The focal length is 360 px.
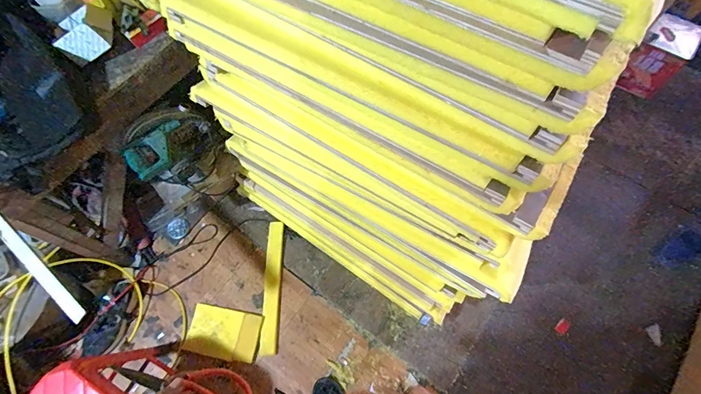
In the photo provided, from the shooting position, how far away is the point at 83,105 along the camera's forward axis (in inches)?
41.35

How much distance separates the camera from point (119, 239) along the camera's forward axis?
54.14 inches

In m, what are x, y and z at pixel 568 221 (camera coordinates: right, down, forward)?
(0.878, 0.098, 1.466)

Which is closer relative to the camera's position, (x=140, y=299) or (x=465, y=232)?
(x=465, y=232)

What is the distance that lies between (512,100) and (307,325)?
3.513ft

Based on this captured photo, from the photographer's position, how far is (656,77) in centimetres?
158.3

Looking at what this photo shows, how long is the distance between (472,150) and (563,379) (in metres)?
1.056

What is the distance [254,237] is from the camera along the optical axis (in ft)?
4.887

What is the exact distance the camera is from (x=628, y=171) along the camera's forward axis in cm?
158.5

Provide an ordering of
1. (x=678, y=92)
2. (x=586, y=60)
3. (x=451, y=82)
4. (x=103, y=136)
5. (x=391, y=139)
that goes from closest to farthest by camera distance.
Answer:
(x=586, y=60), (x=451, y=82), (x=391, y=139), (x=103, y=136), (x=678, y=92)

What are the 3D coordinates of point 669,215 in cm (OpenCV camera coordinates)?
(130.5, 7.6, 148.8)

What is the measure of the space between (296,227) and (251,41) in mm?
770

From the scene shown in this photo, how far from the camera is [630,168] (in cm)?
159.1

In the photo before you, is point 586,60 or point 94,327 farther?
point 94,327

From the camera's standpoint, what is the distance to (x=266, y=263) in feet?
4.693

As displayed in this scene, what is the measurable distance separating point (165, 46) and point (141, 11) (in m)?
0.117

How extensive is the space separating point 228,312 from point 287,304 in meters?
0.220

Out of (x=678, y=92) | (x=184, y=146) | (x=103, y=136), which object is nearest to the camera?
(x=103, y=136)

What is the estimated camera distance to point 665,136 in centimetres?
161.0

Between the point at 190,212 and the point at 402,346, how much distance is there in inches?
39.16

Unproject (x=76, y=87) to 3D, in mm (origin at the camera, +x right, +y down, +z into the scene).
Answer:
(-791, -315, 1049)

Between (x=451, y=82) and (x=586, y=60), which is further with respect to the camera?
(x=451, y=82)

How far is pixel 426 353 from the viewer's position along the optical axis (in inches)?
50.95
